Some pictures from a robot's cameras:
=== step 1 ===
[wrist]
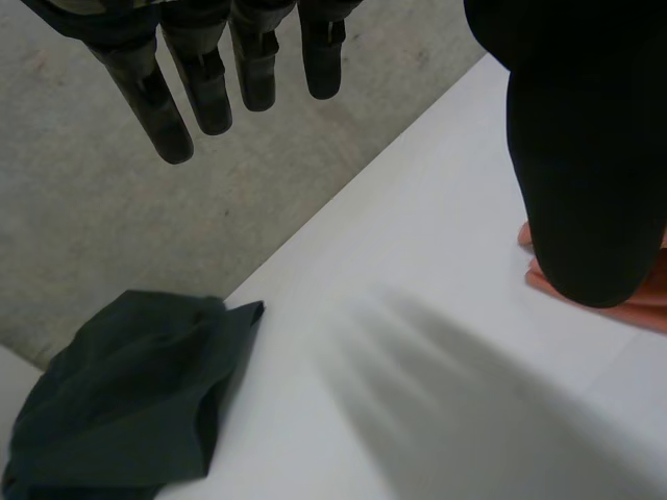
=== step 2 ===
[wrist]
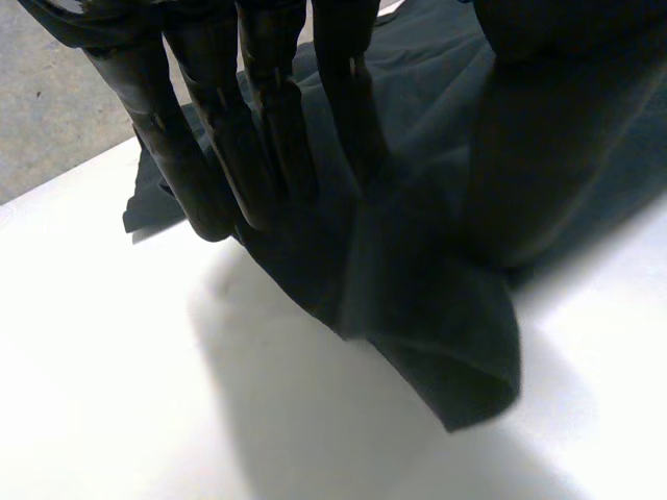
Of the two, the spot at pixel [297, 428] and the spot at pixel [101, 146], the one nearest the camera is the spot at pixel [297, 428].
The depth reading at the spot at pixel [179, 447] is 187 millimeters.
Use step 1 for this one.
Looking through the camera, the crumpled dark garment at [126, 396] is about 379 millimeters away.
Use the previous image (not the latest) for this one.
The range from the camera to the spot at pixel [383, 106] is 689 millimeters.
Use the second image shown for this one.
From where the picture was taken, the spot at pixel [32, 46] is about 519 millimeters away.
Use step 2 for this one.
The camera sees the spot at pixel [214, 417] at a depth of 195 millimeters.
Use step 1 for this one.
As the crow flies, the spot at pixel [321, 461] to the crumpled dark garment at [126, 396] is 224 millimeters.
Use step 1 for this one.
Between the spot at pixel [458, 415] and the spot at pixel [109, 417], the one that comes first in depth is the spot at pixel [458, 415].
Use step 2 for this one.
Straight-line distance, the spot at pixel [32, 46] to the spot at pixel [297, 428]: 606 millimeters.
